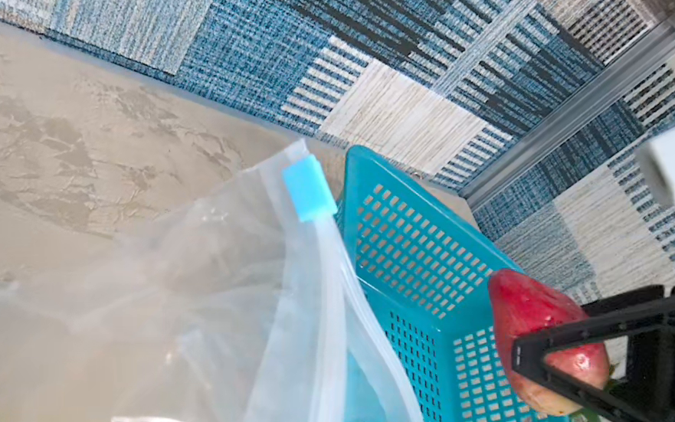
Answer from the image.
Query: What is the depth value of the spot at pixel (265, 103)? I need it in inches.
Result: 25.4 in
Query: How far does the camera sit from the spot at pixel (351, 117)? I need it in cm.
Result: 71.7 cm
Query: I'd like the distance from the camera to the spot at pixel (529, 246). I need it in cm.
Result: 87.1 cm
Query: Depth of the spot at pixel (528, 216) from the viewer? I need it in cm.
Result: 88.4 cm
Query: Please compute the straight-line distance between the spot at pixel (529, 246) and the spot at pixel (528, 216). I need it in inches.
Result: 1.9 in
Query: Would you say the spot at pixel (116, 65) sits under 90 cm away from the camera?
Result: yes
